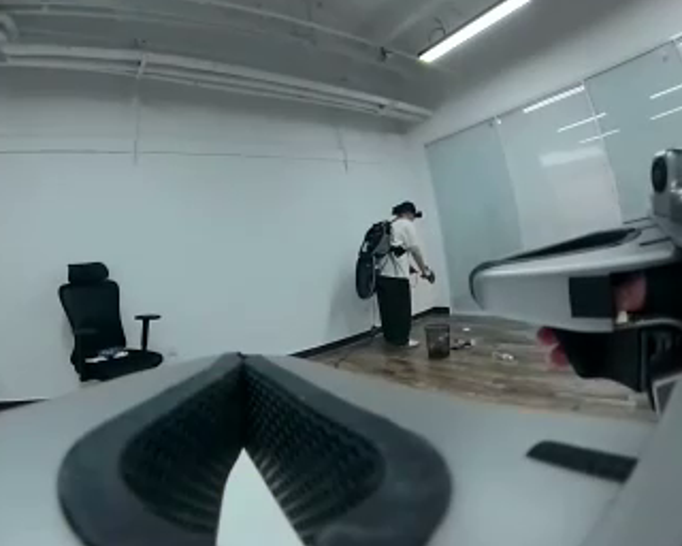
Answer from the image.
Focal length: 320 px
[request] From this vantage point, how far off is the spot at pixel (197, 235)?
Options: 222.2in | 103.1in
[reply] 103.1in
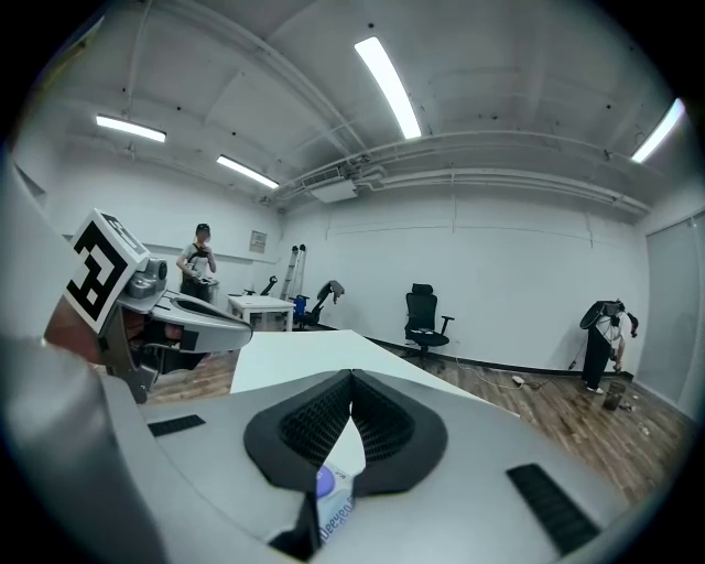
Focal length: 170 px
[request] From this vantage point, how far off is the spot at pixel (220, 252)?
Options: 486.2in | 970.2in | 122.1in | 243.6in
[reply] 122.1in
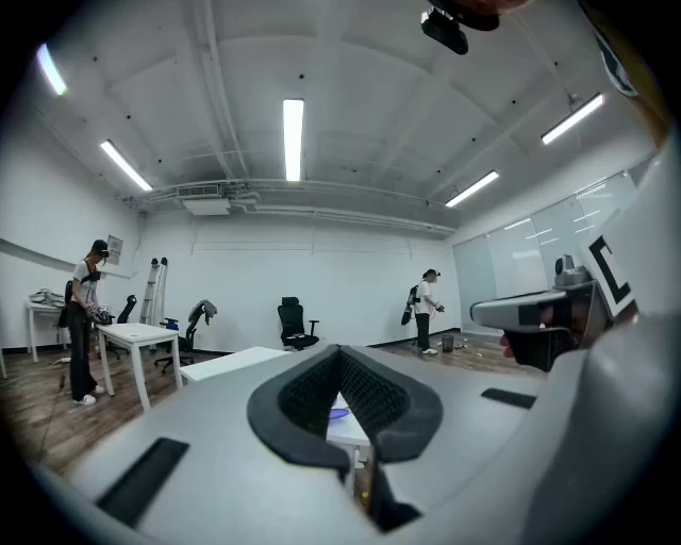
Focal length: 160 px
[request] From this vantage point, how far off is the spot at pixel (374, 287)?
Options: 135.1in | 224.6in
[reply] 135.1in
